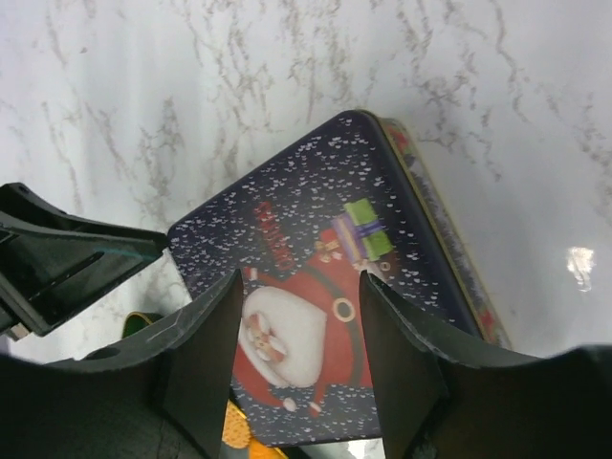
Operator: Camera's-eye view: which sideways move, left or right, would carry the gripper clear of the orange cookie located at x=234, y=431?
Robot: right
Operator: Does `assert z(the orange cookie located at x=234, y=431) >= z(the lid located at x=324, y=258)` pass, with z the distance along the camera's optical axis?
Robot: yes
